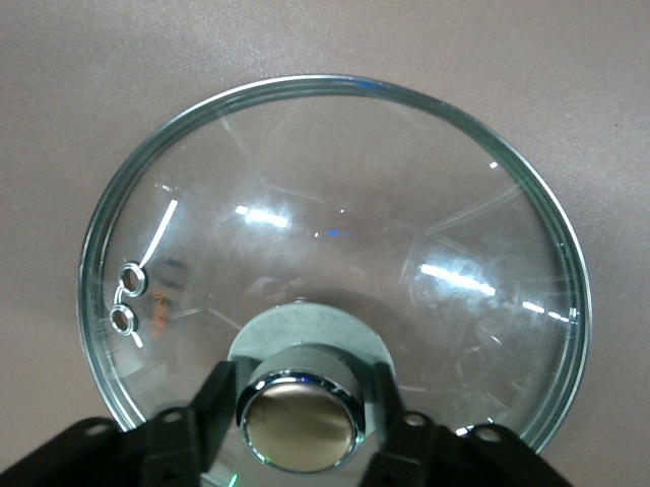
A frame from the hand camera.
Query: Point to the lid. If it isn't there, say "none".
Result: column 334, row 213
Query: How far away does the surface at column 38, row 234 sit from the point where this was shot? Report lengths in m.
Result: 0.194 metres.
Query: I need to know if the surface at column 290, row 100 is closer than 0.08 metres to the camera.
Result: Nope.
